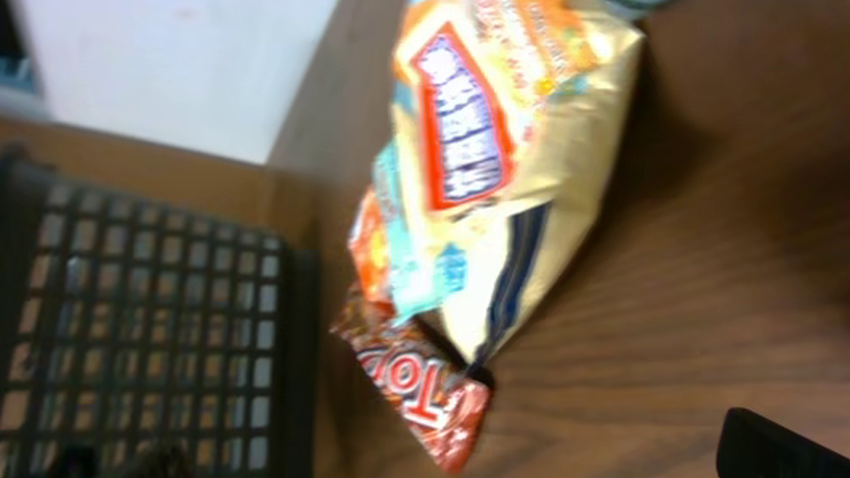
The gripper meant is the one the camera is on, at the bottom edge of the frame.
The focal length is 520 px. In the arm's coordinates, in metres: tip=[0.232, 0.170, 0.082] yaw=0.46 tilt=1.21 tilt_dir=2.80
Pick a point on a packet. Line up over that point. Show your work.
Packet: at (437, 399)
Where the gripper would land: (765, 464)
Error right in the picture ≈ -0.153 m
Error up in the picture ≈ 0.028 m
Picture right, in the arm's axes = (cos(yaw), sin(yaw)) = (cos(0.46), sin(0.46)) = (0.896, 0.444)
Picture up, in the arm's axes = (-sin(yaw), cos(yaw)) = (-0.444, 0.896)
Move = error right × picture right + error up × picture up = -0.153 × (0.896, 0.444) + 0.028 × (-0.444, 0.896) = (-0.150, -0.043) m
Target = tip + move = (0.232, 0.170) + (-0.150, -0.043) = (0.082, 0.127) m
Length of the move = √((-0.150)² + (-0.043)²) = 0.156 m
Lined up already (within 0.02 m)? 0.156 ≥ 0.02, so no
